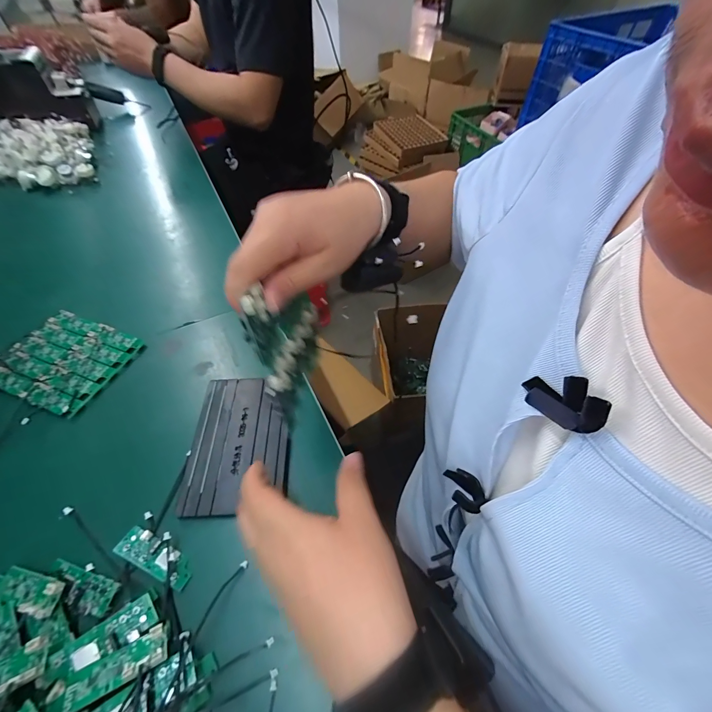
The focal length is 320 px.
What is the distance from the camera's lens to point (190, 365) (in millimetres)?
406

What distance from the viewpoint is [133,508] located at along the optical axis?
0.373 metres

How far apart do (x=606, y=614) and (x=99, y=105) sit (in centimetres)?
131.8

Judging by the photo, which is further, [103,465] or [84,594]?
[103,465]

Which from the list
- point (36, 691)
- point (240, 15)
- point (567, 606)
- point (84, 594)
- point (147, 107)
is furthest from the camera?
point (147, 107)

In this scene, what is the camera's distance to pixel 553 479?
0.578ft

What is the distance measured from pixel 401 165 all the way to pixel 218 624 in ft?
6.025

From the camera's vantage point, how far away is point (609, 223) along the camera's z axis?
0.586ft

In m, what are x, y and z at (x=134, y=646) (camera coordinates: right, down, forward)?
(-0.164, 0.214, 0.234)

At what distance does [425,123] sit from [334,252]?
2.004 meters

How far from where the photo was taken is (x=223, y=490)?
30.9cm

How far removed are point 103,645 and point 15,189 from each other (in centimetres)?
80.9

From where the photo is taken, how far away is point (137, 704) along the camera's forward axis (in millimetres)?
210

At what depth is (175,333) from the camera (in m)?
0.436

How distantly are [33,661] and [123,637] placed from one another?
0.174ft

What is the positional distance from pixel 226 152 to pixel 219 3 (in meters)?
0.311

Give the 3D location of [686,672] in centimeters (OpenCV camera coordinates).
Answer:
(12.9, 12.4, 12.4)

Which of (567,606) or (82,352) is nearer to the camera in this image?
(567,606)

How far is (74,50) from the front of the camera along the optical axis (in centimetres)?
106.4

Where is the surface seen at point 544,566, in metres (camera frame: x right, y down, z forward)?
(0.101, 0.113, 0.171)

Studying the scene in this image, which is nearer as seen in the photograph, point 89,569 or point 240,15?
point 89,569

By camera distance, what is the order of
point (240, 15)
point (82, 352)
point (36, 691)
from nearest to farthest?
point (36, 691) → point (82, 352) → point (240, 15)

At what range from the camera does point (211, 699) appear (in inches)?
8.98
